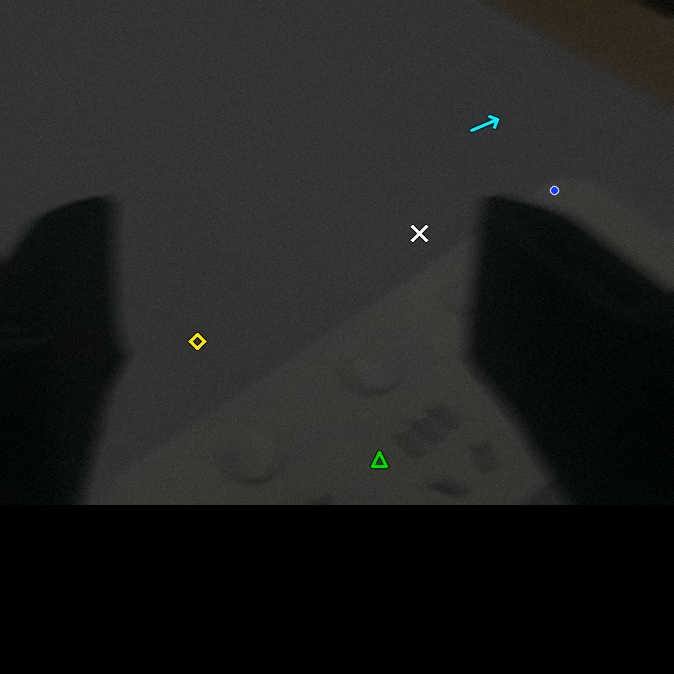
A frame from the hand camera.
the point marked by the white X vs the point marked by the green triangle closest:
The point marked by the green triangle
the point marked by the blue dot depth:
26.7 cm
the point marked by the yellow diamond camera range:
24.6 cm
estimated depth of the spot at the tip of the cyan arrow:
33.5 cm
